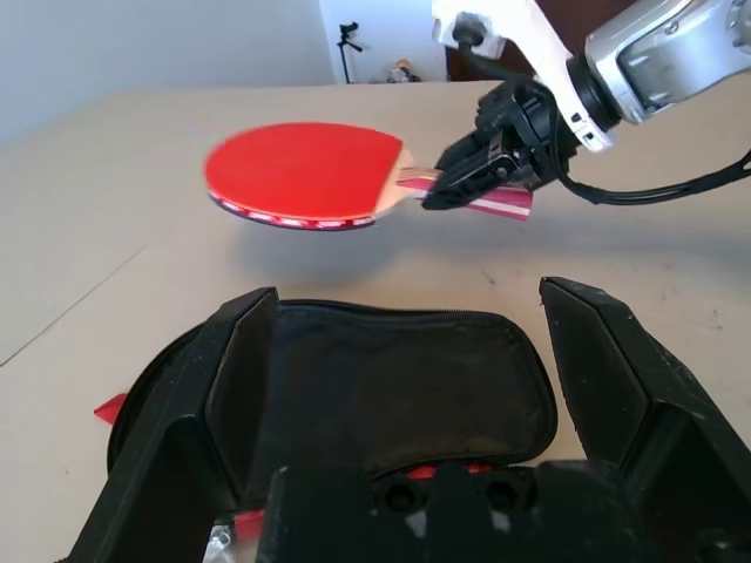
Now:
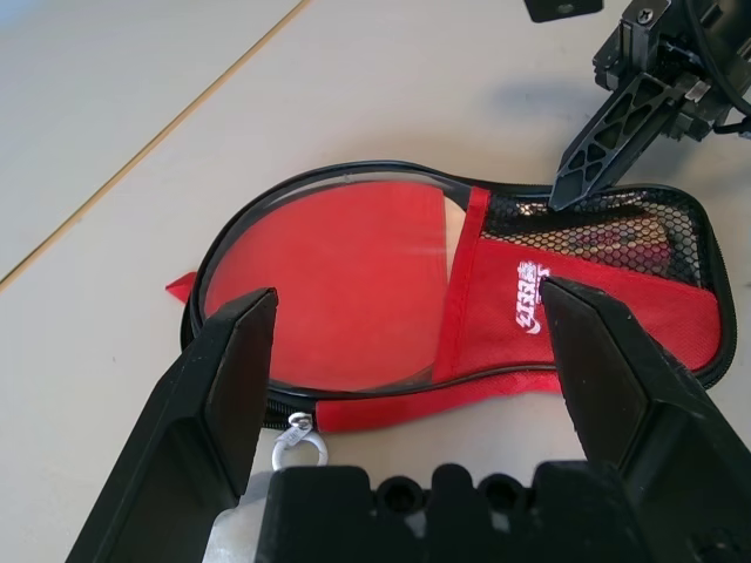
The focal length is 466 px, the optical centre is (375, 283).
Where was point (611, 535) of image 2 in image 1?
on the gripper
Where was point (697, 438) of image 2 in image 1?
on the gripper
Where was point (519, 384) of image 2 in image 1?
hidden
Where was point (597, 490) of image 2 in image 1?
on the gripper
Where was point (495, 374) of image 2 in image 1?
hidden
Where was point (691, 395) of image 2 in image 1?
on the gripper
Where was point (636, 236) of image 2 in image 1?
hidden
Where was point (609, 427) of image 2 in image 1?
on the gripper
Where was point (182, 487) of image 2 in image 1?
on the gripper
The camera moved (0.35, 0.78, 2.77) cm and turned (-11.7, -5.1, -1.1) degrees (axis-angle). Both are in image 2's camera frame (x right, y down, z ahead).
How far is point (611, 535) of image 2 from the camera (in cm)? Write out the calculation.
In image 1: it moves with the camera, so can't triangulate
Depth ≈ 5.4 cm
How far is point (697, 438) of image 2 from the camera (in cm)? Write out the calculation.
In image 1: it moves with the camera, so can't triangulate
Depth ≈ 7.1 cm
